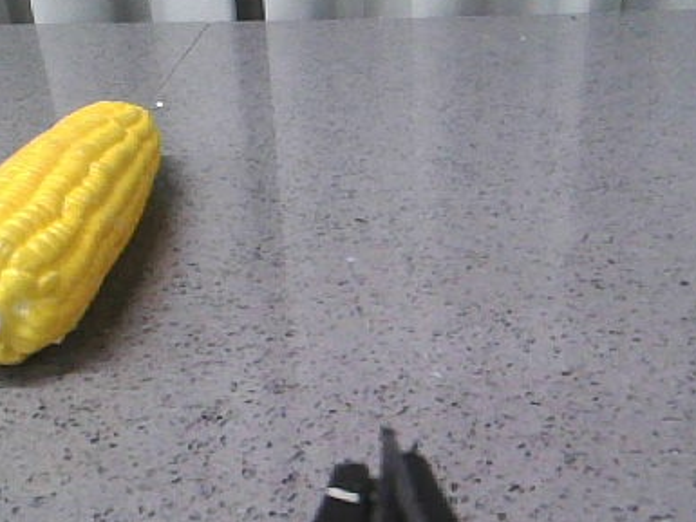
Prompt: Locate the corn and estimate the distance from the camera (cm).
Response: (37, 230), 26.6 cm

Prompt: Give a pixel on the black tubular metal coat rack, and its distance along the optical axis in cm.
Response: I don't see any black tubular metal coat rack in this image.

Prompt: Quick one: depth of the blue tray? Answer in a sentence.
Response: I don't see a blue tray.

